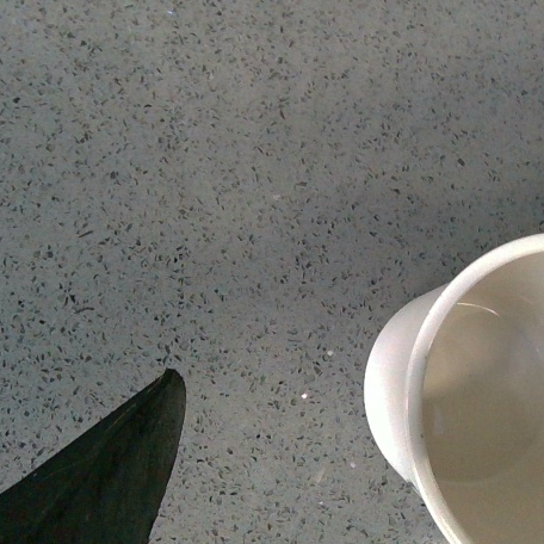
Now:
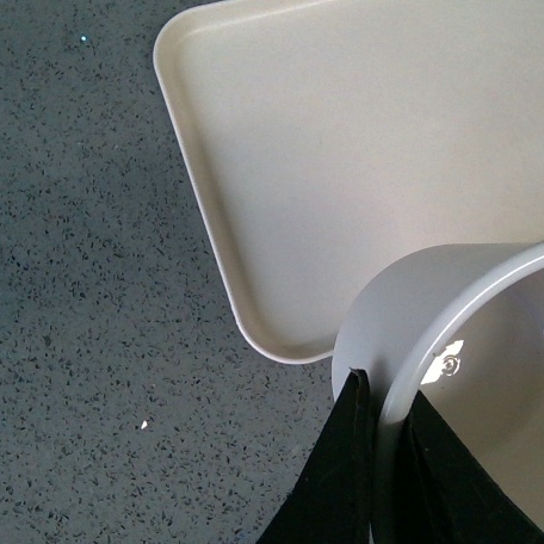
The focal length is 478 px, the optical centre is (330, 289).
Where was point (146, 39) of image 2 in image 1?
out of view
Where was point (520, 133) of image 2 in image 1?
out of view
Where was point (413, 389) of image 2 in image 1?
moved
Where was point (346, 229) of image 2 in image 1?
out of view
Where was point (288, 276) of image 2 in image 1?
out of view
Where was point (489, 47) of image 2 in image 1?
out of view
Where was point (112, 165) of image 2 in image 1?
out of view
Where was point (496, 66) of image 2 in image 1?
out of view
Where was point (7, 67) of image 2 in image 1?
out of view
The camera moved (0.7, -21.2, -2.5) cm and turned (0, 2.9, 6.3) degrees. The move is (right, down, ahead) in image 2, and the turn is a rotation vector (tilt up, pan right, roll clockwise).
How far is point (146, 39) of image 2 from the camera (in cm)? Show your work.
Same point in image 1: out of view, so can't triangulate
Estimated depth: about 28.5 cm
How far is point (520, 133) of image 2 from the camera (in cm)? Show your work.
Same point in image 1: out of view, so can't triangulate
Estimated depth: about 30.2 cm
